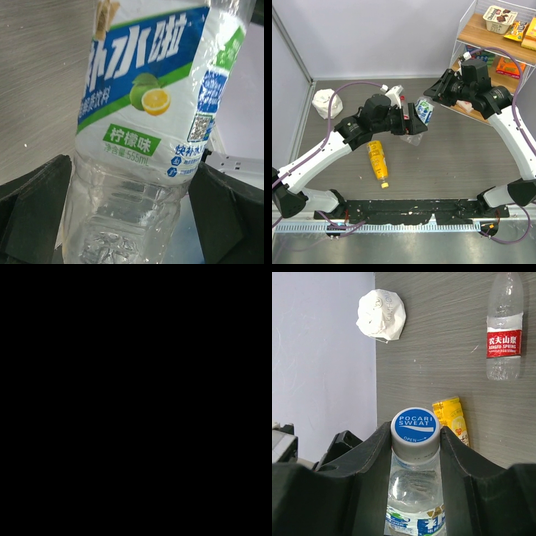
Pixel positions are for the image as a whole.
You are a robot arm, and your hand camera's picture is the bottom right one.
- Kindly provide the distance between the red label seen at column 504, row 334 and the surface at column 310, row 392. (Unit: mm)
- Straight line: 638 mm.
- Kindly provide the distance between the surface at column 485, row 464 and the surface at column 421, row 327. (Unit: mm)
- Straight line: 585 mm.
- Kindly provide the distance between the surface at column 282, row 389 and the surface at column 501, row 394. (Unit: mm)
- Straight line: 648 mm.
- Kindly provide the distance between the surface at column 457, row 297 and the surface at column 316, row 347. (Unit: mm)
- Straight line: 494 mm.
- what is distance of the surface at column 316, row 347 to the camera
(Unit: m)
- The depth is 0.750 m.
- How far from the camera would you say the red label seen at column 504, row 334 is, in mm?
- Approximately 371 mm.
